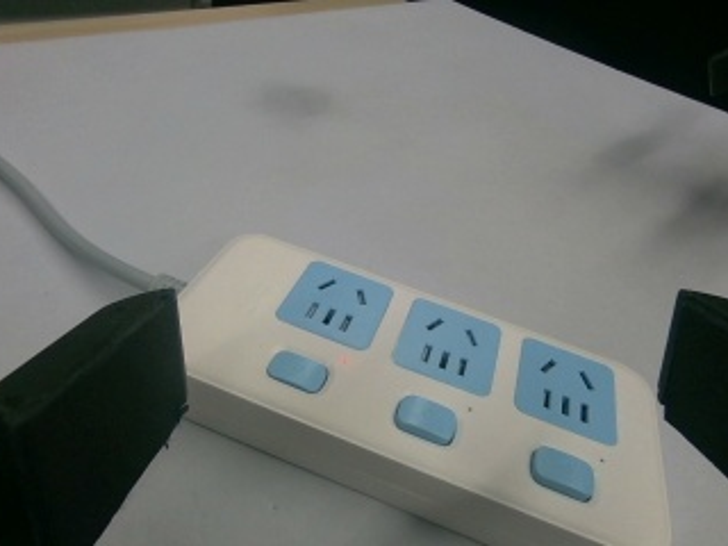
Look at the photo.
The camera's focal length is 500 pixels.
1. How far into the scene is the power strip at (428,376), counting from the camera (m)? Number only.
0.161
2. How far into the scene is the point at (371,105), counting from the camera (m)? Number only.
0.369
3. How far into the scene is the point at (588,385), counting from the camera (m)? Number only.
0.168
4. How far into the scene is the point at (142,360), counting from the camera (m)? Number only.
0.076
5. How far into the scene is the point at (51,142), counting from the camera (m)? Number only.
0.274
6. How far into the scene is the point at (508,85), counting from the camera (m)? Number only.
0.448
